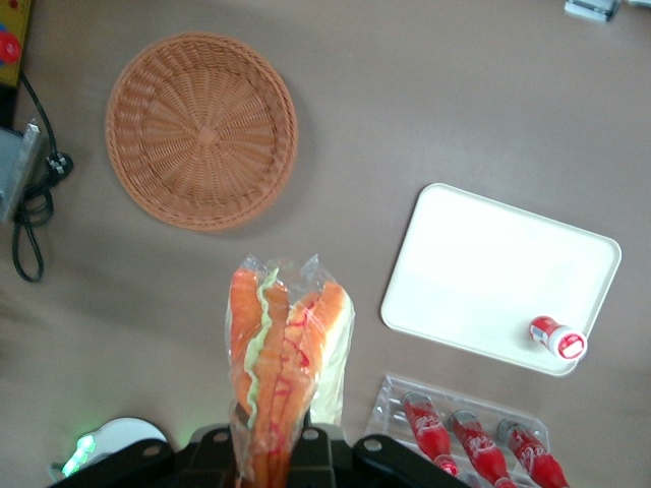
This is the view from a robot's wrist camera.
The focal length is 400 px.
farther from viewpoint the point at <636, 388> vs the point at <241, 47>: the point at <636, 388>
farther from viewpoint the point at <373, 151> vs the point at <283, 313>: the point at <373, 151>
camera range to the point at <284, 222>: 67.7 cm
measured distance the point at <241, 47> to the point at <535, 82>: 48.0 cm
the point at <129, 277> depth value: 68.6 cm
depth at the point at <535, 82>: 65.3 cm
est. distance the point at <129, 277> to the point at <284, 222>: 28.8 cm
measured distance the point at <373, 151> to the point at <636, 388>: 66.0 cm
